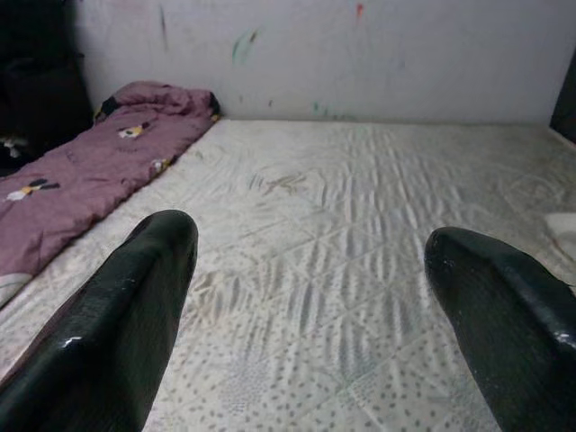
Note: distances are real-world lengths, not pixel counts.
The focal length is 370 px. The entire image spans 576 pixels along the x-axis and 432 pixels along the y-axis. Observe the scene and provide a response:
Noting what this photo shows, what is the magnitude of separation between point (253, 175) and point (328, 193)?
23.2cm

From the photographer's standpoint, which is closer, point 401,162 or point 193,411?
point 193,411

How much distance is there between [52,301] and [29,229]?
23.7cm

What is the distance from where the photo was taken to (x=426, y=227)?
0.795 m

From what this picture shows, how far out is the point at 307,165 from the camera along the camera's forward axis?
3.567 feet

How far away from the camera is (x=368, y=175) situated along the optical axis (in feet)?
3.310

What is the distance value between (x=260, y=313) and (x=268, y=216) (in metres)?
0.299

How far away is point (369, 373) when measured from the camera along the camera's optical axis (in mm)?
502

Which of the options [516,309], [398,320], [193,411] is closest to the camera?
[516,309]

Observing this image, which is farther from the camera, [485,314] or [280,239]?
[280,239]

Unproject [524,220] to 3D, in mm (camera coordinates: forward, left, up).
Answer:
(809, -520, -10)

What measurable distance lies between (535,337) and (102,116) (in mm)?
1699

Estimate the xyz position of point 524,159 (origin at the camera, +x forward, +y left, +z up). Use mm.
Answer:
(1065, -685, 163)

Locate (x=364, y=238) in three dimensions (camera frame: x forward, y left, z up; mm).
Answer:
(765, -154, -49)

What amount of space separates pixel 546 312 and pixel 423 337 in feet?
1.780

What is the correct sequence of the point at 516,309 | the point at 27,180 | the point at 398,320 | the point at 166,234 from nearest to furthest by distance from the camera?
the point at 516,309, the point at 166,234, the point at 398,320, the point at 27,180

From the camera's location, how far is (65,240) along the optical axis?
0.781 m

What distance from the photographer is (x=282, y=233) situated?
0.791 m

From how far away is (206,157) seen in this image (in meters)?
1.166

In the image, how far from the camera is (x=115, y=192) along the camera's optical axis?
94.2 centimetres

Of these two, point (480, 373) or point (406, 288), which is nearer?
point (480, 373)

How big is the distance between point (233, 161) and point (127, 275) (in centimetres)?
108.6

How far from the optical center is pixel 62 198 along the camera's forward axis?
923mm
